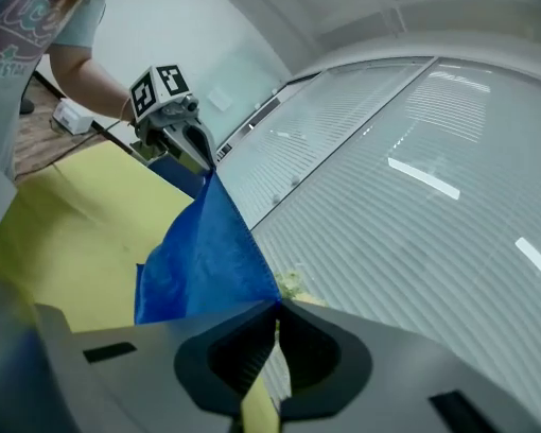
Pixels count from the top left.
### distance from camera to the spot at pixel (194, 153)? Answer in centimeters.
23 centimeters.

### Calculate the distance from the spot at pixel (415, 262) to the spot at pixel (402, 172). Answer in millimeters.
240 millimeters.

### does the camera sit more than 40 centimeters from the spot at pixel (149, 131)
No.

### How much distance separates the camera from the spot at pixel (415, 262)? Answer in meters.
0.24 meters.

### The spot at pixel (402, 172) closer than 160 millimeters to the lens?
No.

